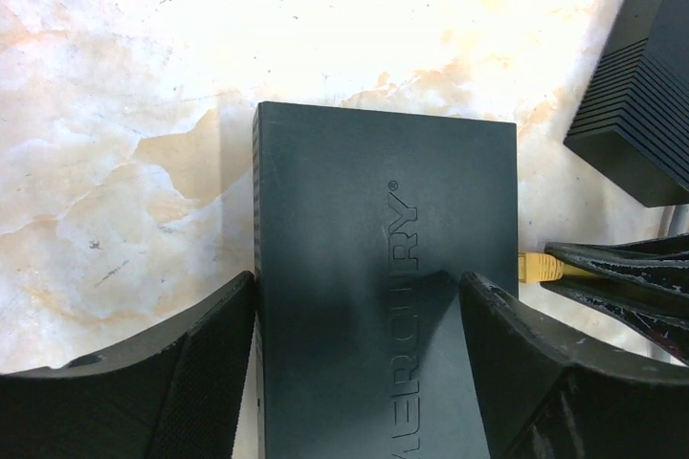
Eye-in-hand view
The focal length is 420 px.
Question: Please report the left/right offset of the black switch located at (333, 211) from the gripper. Tell me briefly.
Answer: Roughly 0.010 m left for the black switch.

Question: Is the plug sitting left or right of the fingertips? Tell me briefly.
Answer: Right!

Question: Checking: how far is the black switch from my camera right now? Answer in a sentence.
Answer: The black switch sits about 0.137 m away.

Question: Along the approach direction, how far is the plug past the fingertips? Tell me briefly.
Answer: Something like 0.019 m.

